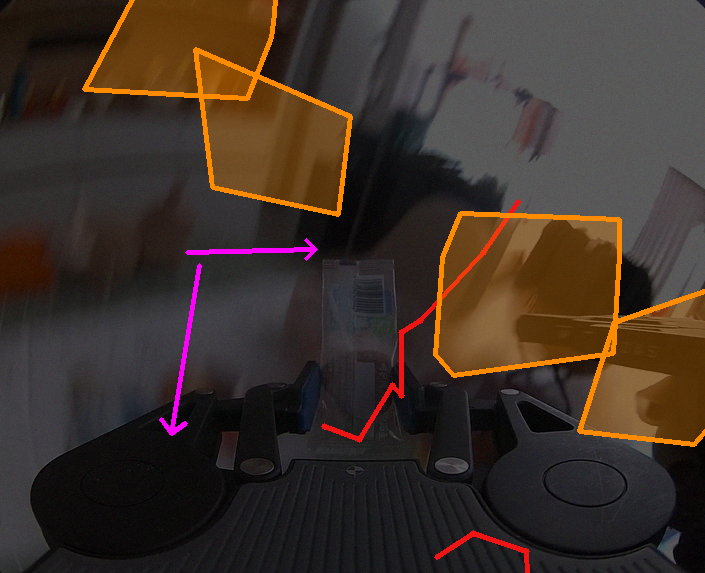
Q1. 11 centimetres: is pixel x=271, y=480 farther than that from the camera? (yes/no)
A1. No

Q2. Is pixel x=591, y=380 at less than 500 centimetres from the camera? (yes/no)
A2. Yes

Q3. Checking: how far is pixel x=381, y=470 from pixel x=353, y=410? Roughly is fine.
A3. I get 7 centimetres.

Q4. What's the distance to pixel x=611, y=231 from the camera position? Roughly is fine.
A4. Around 263 centimetres.

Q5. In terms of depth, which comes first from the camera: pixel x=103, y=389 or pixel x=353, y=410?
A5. I'd say pixel x=353, y=410.

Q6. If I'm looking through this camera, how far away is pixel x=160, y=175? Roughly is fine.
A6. It's 106 centimetres away.

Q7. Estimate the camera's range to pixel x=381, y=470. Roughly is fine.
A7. That's 6 centimetres.

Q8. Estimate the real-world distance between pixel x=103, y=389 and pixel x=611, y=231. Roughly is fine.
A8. My estimate is 387 centimetres.

